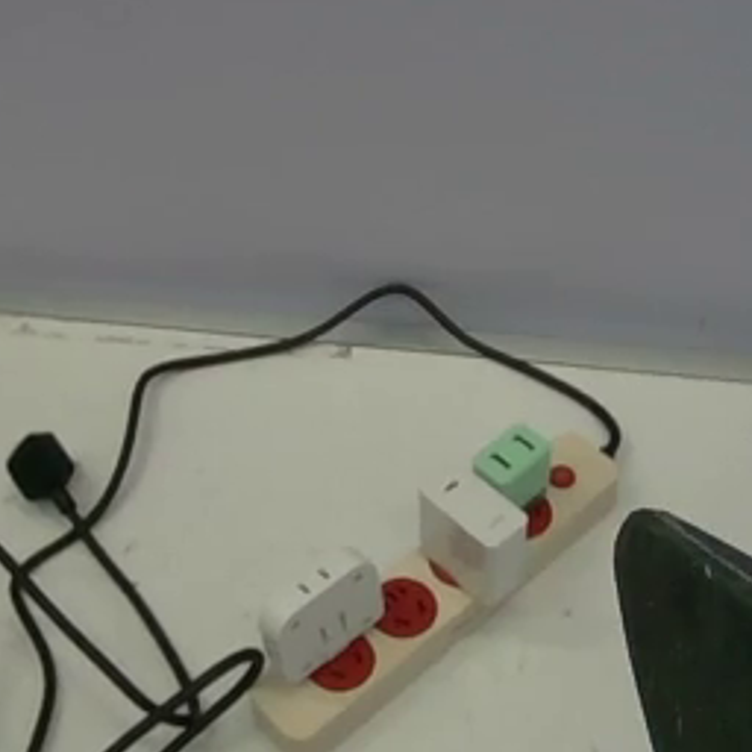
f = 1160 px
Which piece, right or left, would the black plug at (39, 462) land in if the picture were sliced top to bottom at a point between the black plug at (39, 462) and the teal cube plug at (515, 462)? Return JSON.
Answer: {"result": "left"}
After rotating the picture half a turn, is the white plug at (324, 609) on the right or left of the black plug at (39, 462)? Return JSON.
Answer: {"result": "left"}
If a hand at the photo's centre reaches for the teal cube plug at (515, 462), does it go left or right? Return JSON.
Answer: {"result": "right"}
